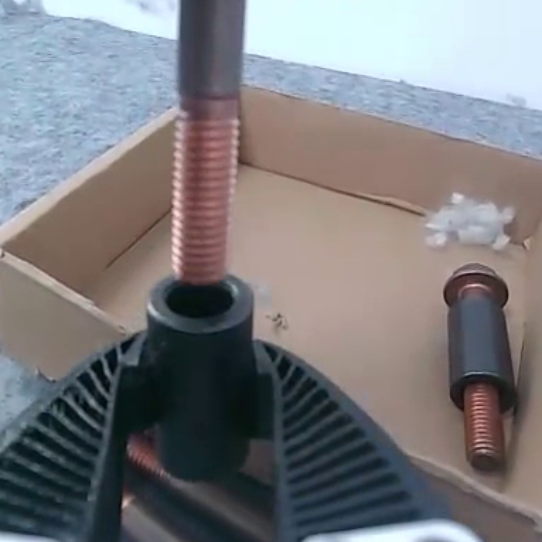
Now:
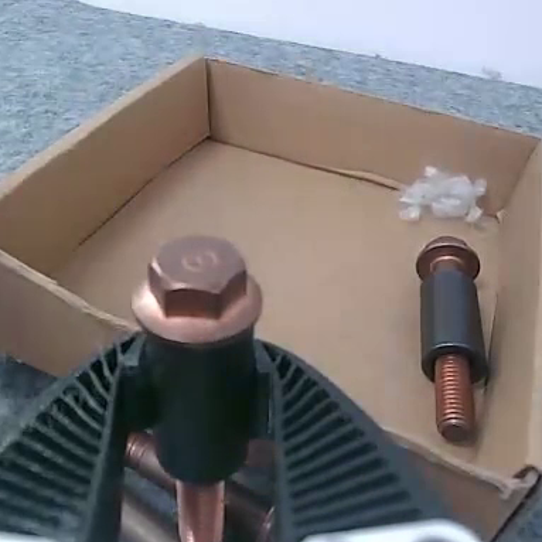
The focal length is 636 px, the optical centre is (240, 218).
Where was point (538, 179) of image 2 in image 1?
out of view
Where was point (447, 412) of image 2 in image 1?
[477, 442]
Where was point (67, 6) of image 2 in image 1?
[96, 28]
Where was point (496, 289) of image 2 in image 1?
[524, 318]
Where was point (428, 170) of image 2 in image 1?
[454, 197]
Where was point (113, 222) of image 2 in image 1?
[142, 243]
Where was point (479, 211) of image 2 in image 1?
[506, 239]
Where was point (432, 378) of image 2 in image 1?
[461, 407]
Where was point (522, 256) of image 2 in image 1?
out of view
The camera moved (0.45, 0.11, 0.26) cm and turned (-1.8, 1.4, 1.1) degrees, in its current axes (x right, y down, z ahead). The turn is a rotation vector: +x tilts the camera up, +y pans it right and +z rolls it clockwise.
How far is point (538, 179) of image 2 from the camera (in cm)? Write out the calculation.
Same point in image 1: out of view, so can't triangulate
Depth ~ 22.0 cm
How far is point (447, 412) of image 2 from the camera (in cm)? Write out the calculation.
Same point in image 1: (477, 442)
Lens distortion: small
Without the rotation = (477, 442) rotated by (1.8, -1.4, -1.1) degrees = (461, 414)
Parallax in x = 461 - 447 = 14 px
Pixels from centre = 461 - 240 = 221 px
Depth = (focal length * move right - pixels from centre * move ahead) / parallax = (636 * 0.45 - 221 * 0.26) / 14 = (286.2 - 57.46) / 14 = 228.74 / 14 = 16.3 cm
